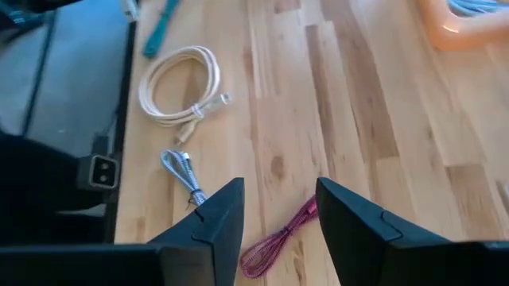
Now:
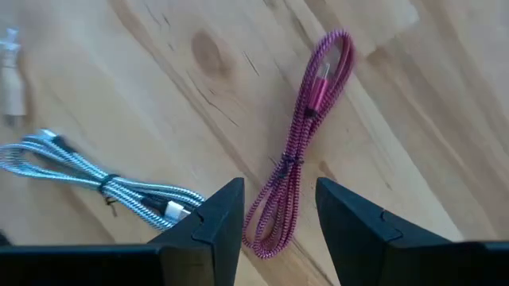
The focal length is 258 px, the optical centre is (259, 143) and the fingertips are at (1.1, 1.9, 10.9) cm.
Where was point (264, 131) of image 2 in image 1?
[282, 211]
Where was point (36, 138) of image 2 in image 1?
[180, 153]
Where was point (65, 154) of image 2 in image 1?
[188, 168]
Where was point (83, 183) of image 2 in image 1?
[187, 186]
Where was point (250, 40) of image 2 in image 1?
[297, 170]
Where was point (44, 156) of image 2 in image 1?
[178, 163]
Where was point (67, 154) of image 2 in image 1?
[189, 169]
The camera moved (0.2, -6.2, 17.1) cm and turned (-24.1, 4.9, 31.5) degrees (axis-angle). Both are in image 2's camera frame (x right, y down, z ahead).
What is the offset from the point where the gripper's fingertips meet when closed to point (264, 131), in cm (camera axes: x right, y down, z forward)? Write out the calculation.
Match in image 1: (282, 211)
Lens distortion: small
Corrected for the turn = (282, 211) rotated by (24.1, -4.9, -31.5) degrees = (263, 90)
Parallax in y = 90 − 131 = -41 px
Pixels from centre = 90 − 143 = -53 px
Depth = (focal length × move down − pixels from centre × move ahead) / parallax = (258 × (-6.2) − (-53) × 17.1) / (-41) = (-1599.6 − (-906.3)) / (-41) = -693.3 / (-41) = 16.9 cm
Right of the camera = (x − centre x) × depth / focal length = (264 − 259) × 16.9 / 258 = 0.3 cm
Down from the camera = (y − centre y) × depth / focal length = (131 − 143) × 16.9 / 258 = -0.8 cm
Offset = (right, down, depth) − fingertips = (0.3, -0.8, 16.9) − (1.1, 1.9, 10.9) = (-0.8, -2.7, 6.0) cm
Between the fingers? no
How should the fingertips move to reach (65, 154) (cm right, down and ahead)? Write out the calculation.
Match in image 1: (188, 168)
Lens distortion: small
Corrected for the turn = (188, 168) rotated by (24.1, -4.9, -31.5) degrees = (158, 104)
Parallax in x = 158 − 65 = 93 px
Pixels from centre = 158 − 259 = -101 px
Depth = (focal length × move right − pixels from centre × move ahead) / parallax = (258 × 0.2 − (-101) × 17.1) / 93 = (51.6 − (-1727.1)) / 93 = 1778.7 / 93 = 19.1 cm
Right of the camera = (x − centre x) × depth / focal length = (65 − 259) × 19.1 / 258 = -14.4 cm
Down from the camera = (y − centre y) × depth / focal length = (154 − 143) × 19.1 / 258 = 0.8 cm
Offset = (right, down, depth) − fingertips = (-14.4, 0.8, 19.1) − (1.1, 1.9, 10.9) = (-15.5, -1.1, 8.2) cm
Between the fingers? no
